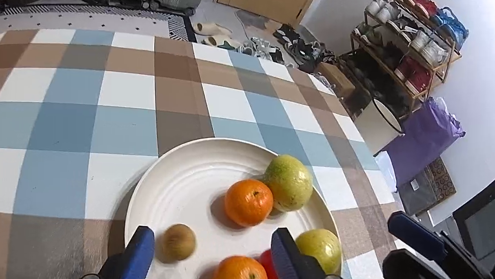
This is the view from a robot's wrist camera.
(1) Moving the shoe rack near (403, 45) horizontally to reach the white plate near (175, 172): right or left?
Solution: left
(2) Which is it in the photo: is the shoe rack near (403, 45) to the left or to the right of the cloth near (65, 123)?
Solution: right
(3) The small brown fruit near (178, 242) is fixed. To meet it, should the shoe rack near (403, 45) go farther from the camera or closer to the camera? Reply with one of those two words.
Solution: closer
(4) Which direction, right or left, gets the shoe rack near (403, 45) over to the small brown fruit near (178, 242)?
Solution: left
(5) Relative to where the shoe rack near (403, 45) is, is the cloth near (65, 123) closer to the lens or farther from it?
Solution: closer
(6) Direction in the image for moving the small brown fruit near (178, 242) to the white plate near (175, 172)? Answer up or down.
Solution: up
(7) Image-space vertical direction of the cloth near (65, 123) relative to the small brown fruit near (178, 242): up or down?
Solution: up
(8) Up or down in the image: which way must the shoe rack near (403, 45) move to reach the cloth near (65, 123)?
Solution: down
